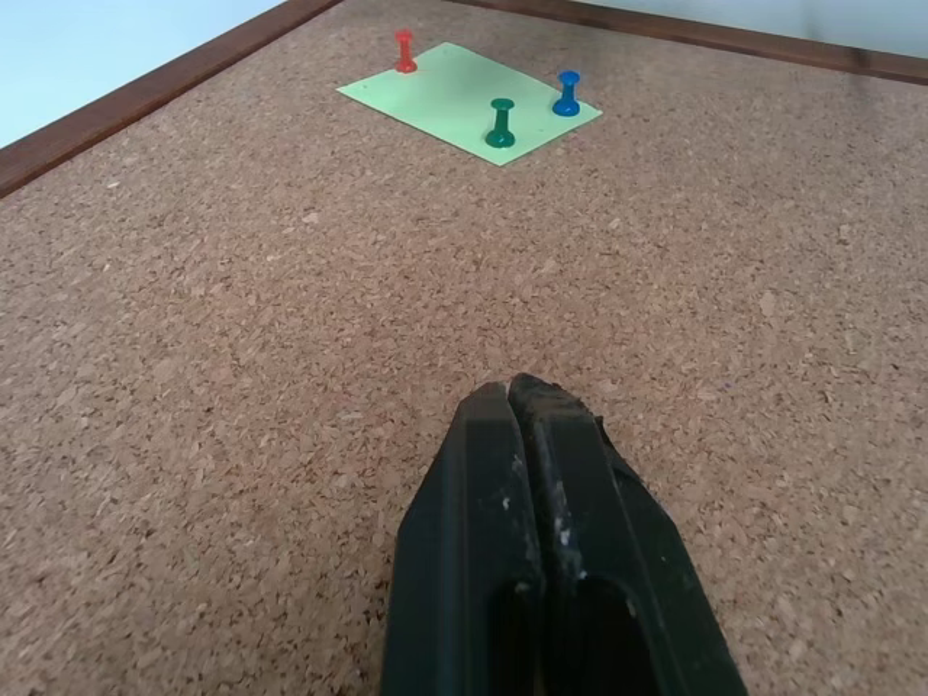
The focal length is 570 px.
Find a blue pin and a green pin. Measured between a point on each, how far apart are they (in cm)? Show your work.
Blue pin: pixel (566, 94), depth ≈ 17.8 cm
Green pin: pixel (500, 122), depth ≈ 16.6 cm
Offset in the image plane ≈ 2.6 cm
Depth offset = 17.8 − 16.6 = 1.2 cm
Total distance = √(offset in the image plane² + depth offset²) = √(2.6² + 1.2²) = 2.9 cm
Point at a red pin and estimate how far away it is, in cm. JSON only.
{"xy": [403, 50], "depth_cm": 19.9}
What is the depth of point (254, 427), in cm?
10.4
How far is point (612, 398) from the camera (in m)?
0.109
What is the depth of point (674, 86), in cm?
19.7
